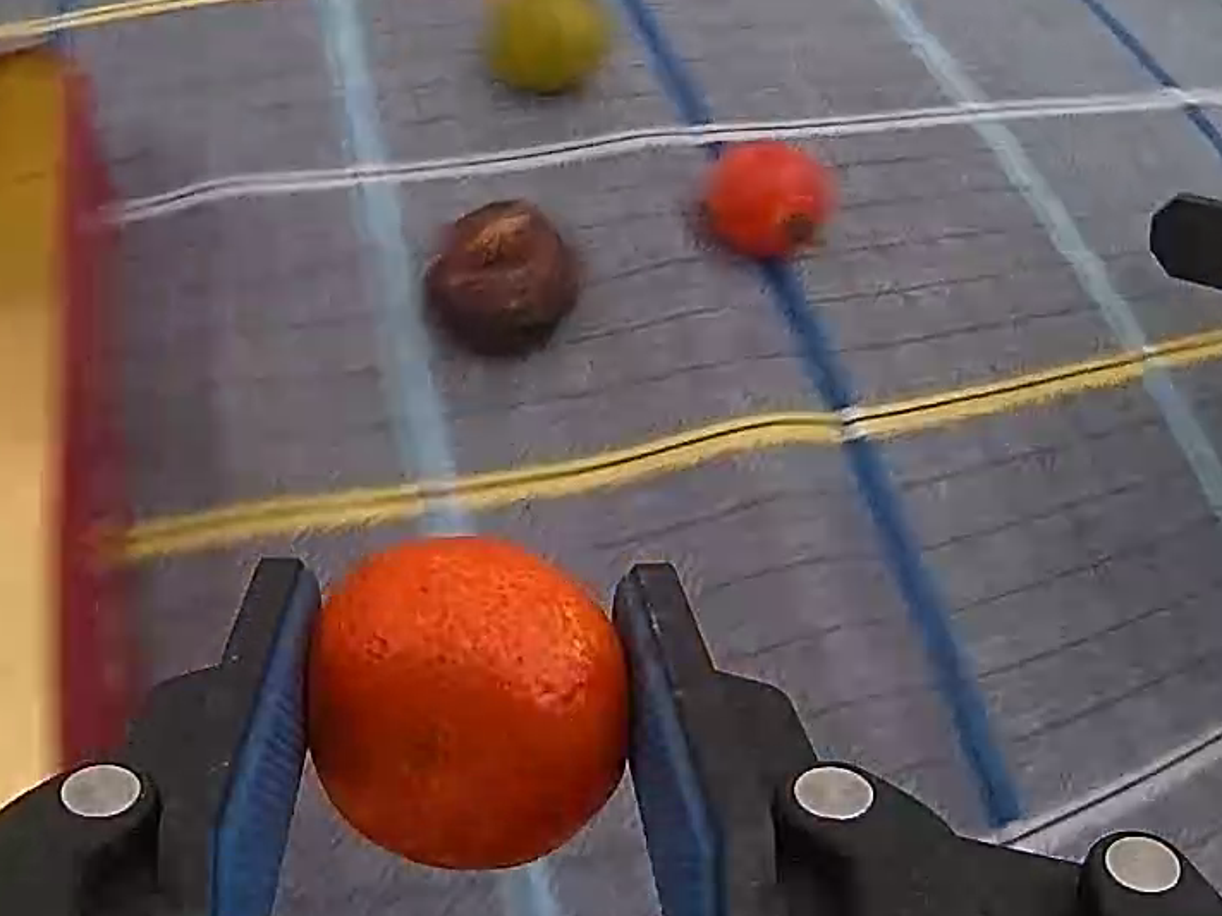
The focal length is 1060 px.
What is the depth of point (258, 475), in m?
0.24
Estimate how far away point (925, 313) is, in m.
0.27
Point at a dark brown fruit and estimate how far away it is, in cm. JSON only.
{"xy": [507, 272], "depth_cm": 25.5}
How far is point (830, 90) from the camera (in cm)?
33.5
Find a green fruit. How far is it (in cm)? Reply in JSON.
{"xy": [545, 31], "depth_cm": 31.3}
